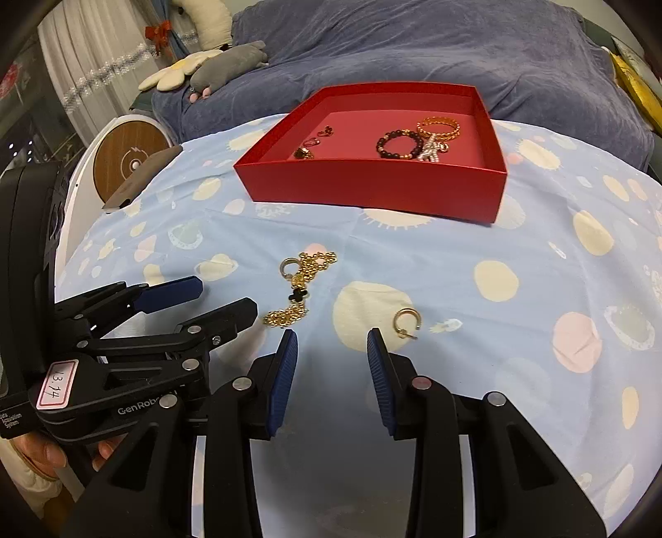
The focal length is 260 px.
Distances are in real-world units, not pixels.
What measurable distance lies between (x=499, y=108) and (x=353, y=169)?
0.72 metres

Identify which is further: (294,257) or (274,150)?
(274,150)

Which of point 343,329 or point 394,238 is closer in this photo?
point 343,329

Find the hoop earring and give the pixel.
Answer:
(406, 321)

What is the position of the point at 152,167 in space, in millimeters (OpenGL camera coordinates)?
(-404, 227, -437)

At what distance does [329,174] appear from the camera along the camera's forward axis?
0.644 feet

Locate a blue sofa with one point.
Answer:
(413, 44)

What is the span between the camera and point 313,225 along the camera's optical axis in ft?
0.71

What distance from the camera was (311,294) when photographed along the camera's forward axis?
17.6cm

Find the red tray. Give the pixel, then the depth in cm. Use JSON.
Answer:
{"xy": [372, 186], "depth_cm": 19.1}

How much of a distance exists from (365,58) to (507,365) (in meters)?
0.96

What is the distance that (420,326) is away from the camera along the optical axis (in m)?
0.15

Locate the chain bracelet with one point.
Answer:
(300, 289)

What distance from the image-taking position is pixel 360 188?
7.76 inches

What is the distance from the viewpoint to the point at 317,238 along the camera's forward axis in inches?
8.12

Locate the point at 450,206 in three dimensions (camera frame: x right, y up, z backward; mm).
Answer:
(91, 48, -177)

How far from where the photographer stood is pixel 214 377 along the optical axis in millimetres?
152

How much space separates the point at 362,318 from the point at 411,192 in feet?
0.33

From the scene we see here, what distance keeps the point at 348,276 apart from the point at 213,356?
0.11m

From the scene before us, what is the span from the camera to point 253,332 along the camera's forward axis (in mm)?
168

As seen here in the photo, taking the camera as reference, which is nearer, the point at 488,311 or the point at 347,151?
the point at 488,311
